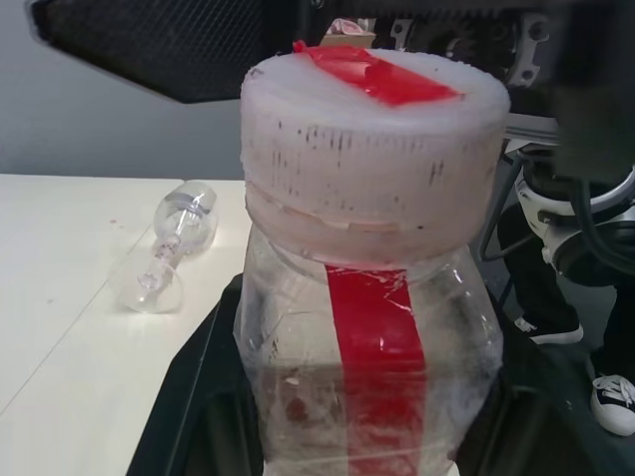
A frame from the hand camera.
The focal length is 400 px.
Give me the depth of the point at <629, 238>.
Around 23.5 centimeters
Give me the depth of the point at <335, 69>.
Around 6.5 centimeters
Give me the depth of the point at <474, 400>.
Around 6.2 centimeters
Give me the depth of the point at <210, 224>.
Around 44.6 centimeters
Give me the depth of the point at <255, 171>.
Around 6.0 centimeters
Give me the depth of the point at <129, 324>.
Around 35.1 centimeters
